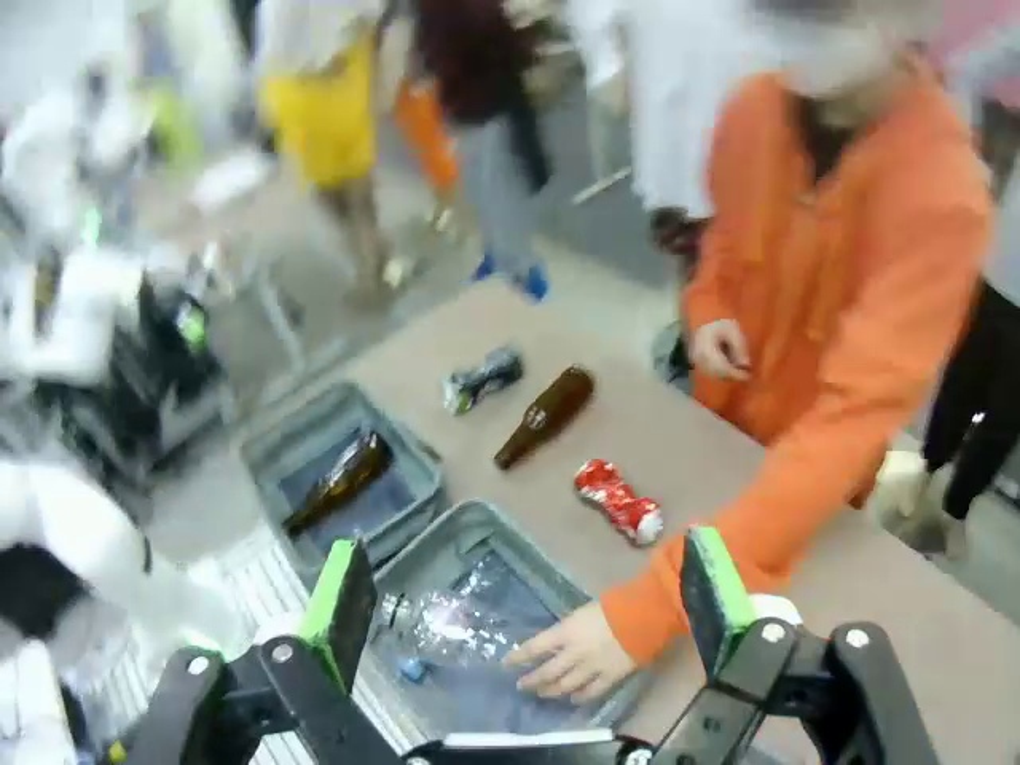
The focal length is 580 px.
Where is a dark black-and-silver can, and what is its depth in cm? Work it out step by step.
Position in the image: (483, 378)
Opposite edges: (443, 402), (519, 355)
Size in the image = sqrt((519 - 443)^2 + (402 - 355)^2) = 89 px
Physical size: about 13.8 cm
Depth = focal length * physical size / size in the image = 580 * 13.8 / 89 = 89.9 cm
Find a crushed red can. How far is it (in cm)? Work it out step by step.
Position in the image: (620, 501)
Opposite edges: (582, 467), (657, 535)
Size in the image = sqrt((657 - 582)^2 + (535 - 467)^2) = 101 px
Physical size: about 12.8 cm
Depth = focal length * physical size / size in the image = 580 * 12.8 / 101 = 73.5 cm
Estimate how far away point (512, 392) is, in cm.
90.5
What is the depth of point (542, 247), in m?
2.640
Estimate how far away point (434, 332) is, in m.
1.039
